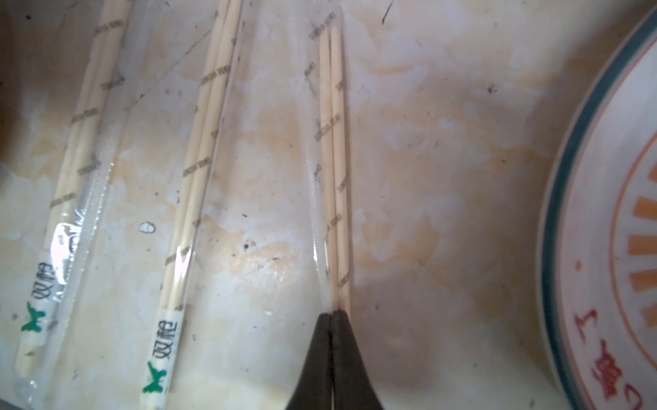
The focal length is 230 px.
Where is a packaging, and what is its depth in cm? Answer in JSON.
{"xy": [318, 53], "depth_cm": 9.6}
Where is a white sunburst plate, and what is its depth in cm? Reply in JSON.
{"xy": [598, 221], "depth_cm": 7.8}
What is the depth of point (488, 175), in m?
0.094
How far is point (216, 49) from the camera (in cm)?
9.8
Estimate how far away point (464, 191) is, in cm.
9.5
